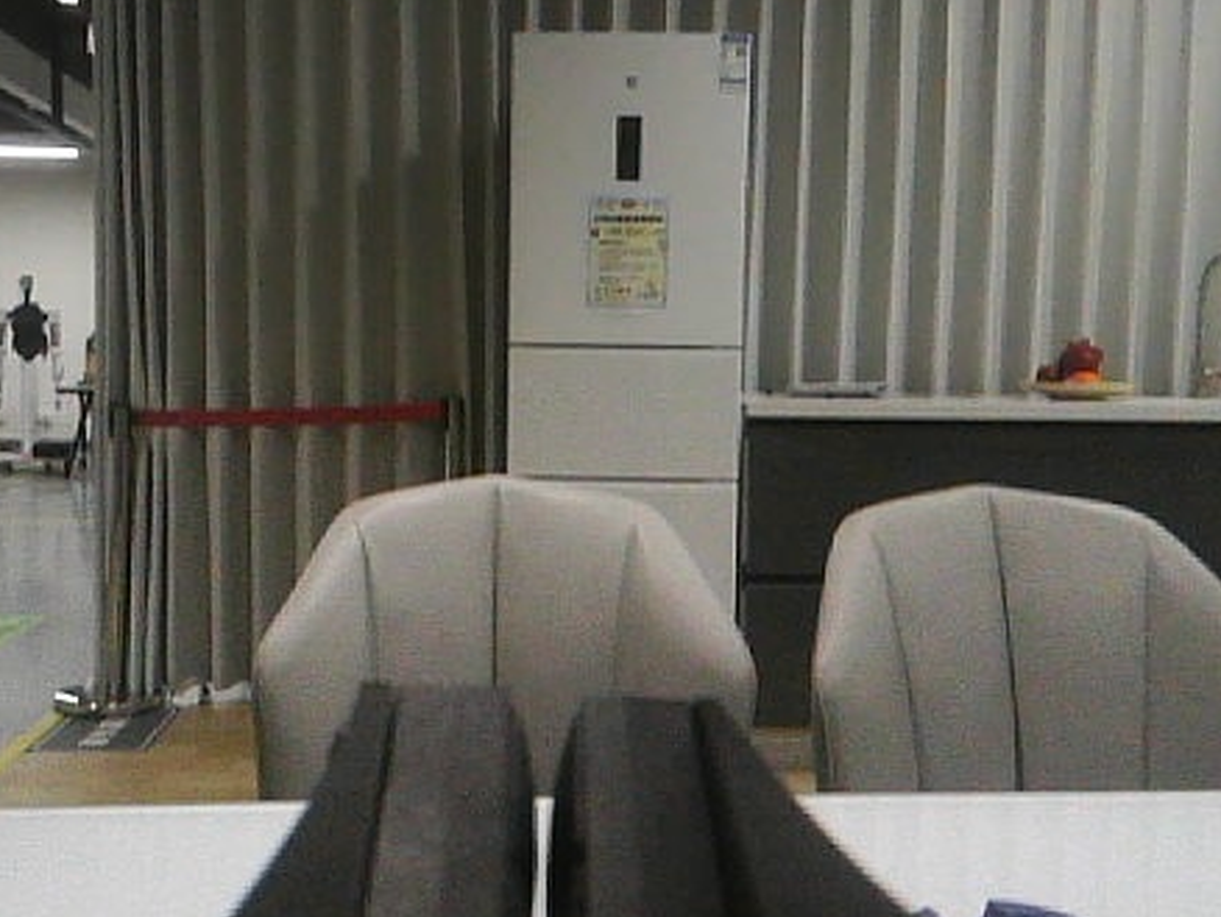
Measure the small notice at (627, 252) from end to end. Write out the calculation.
Real span ~ 26.1 cm
Opposite edges: (627, 196), (627, 307)
Span in the image = 307 - 196 = 111 px
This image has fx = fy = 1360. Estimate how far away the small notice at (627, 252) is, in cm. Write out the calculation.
Distance from the camera = focal length * real span / span in the image = 1360 * 26.1 / 111 = 319.8 cm
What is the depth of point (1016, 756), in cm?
137.4
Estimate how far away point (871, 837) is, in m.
0.849
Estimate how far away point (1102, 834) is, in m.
0.858
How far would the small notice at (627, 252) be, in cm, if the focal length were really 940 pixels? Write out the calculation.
Distance from the camera = focal length * real span / span in the image = 940 * 26.1 / 111 = 221.0 cm
